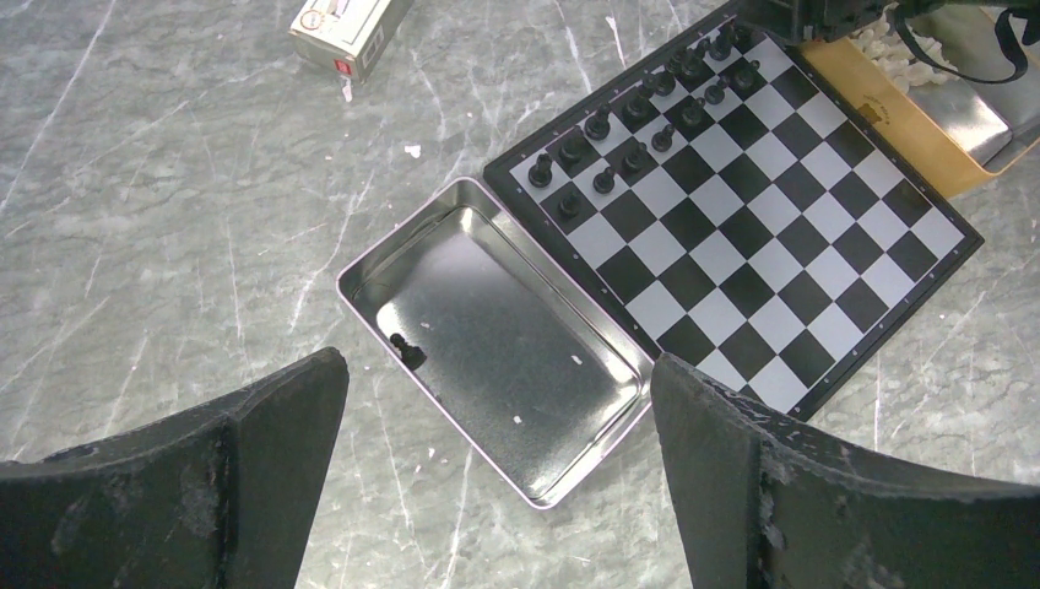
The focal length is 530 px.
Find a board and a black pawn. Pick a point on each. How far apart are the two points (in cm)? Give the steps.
Board: pixel (763, 248), depth: about 39.3 cm
Black pawn: pixel (540, 174), depth: about 38.4 cm
Offset in the image plane: about 17.5 cm
Depth offset = 39.3 - 38.4 = 0.9 cm
Distance = sqrt(offset in the image plane^2 + depth offset^2) = sqrt(17.5^2 + 0.9^2) = 17.5 cm
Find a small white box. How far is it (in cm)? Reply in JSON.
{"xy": [341, 30], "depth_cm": 38.5}
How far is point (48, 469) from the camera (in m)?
0.061
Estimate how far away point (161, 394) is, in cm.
34.5
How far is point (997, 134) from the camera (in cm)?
45.6
